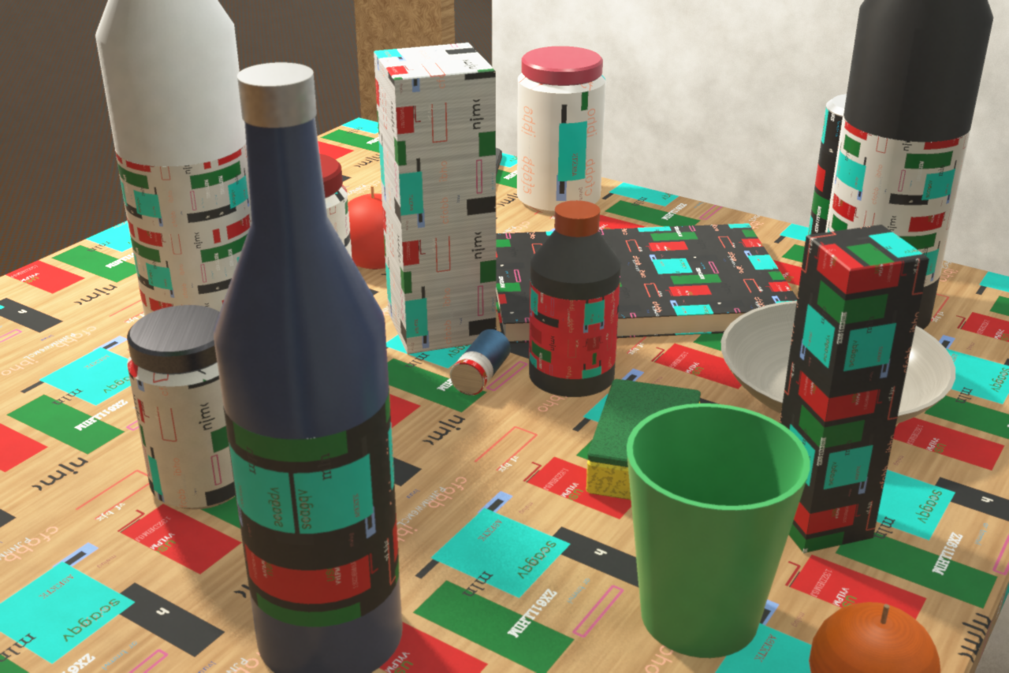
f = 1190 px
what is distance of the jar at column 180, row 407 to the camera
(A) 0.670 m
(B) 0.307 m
A
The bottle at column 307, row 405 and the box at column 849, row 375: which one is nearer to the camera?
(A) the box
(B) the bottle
B
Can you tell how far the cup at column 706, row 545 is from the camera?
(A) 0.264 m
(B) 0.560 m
B
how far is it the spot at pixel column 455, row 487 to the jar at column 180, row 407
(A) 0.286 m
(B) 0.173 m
B
